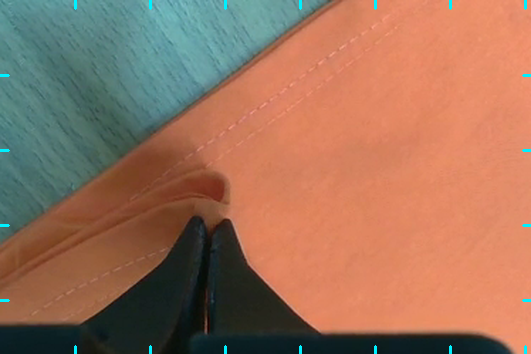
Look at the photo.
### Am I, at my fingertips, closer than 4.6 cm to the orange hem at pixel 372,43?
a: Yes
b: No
b

